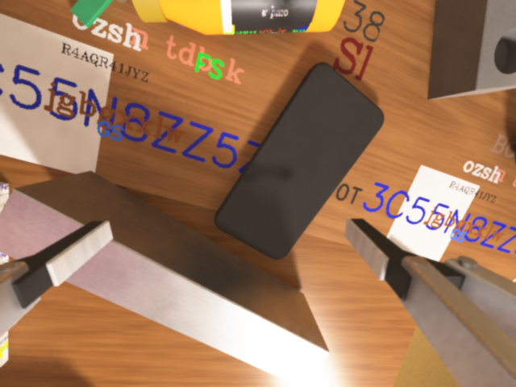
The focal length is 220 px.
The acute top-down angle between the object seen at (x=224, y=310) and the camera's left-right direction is 36 degrees.
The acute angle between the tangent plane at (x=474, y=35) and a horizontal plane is 90 degrees.
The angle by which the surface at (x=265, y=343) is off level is 0 degrees.
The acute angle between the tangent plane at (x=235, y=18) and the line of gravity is 25 degrees.
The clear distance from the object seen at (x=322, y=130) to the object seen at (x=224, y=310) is 0.6 inches.
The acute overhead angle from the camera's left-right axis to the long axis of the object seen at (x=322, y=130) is 56 degrees.
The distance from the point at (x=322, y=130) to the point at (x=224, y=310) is 5.5 inches.
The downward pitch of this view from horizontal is 74 degrees.
